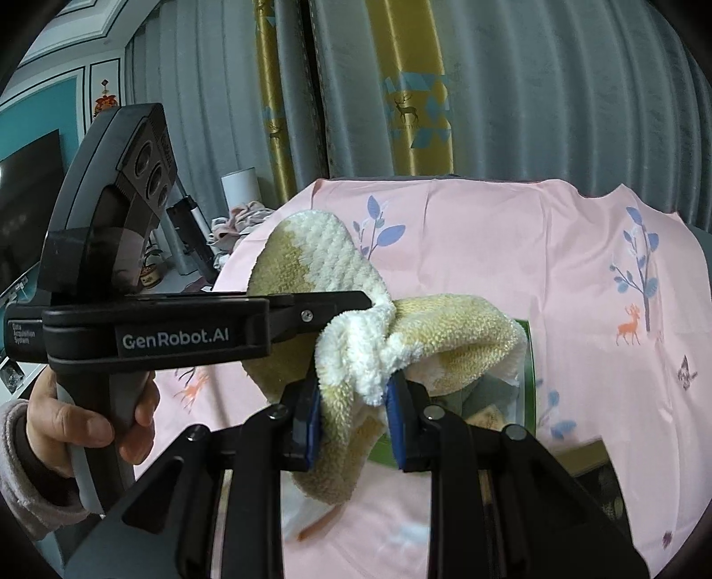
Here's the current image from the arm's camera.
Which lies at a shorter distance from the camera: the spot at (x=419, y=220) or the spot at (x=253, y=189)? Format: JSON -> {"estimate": "spot at (x=419, y=220)"}
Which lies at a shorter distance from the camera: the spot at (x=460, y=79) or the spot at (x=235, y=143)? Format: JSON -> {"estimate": "spot at (x=460, y=79)"}
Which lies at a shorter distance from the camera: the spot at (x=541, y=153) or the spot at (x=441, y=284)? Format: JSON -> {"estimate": "spot at (x=441, y=284)"}
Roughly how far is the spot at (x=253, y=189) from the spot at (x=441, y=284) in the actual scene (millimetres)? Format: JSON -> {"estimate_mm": 953}
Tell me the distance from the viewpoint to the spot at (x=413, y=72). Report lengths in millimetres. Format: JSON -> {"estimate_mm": 673}
